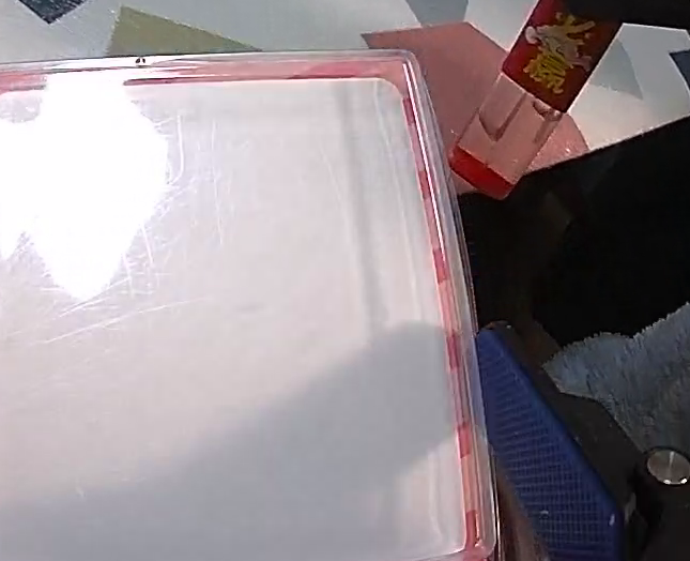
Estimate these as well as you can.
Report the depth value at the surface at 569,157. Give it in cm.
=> 25.2 centimeters
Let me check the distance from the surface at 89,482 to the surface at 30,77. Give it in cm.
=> 8.1 centimeters
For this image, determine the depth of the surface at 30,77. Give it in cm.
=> 11.9 centimeters
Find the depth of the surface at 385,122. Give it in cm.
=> 13.6 centimeters
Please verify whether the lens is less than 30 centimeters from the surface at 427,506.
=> yes
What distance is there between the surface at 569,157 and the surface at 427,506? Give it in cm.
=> 17.8 centimeters
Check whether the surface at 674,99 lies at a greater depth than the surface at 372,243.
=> yes
